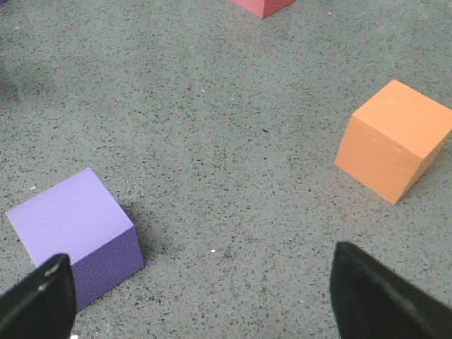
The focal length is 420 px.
### hey, in this photo is the purple cube at pixel (74, 218) on the left or right side of the orange cube at pixel (397, 132)?
(1) right (2) left
2

### Within the camera frame, is the purple cube at pixel (74, 218) situated up or down from the orange cube at pixel (397, 132)?
(1) up (2) down
2

